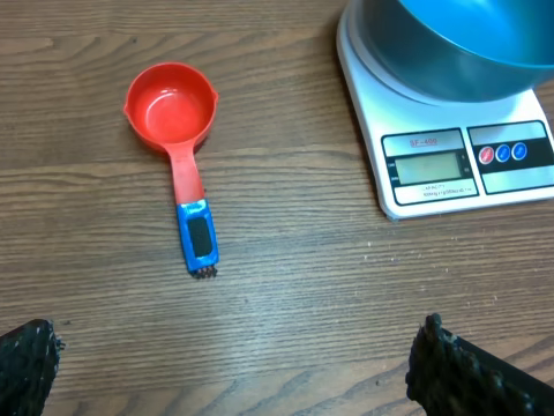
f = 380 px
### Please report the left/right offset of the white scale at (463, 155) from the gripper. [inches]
6.8 in to the right, more or less.

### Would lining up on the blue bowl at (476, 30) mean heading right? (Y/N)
Y

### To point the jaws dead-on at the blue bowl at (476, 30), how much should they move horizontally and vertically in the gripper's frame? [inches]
Move the gripper 7.6 in to the right and 2.7 in up.

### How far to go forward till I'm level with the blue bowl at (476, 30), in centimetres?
Roughly 26.8 cm ahead of the tips.

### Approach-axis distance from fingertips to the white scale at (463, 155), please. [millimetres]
Roughly 205 mm ahead of the tips.

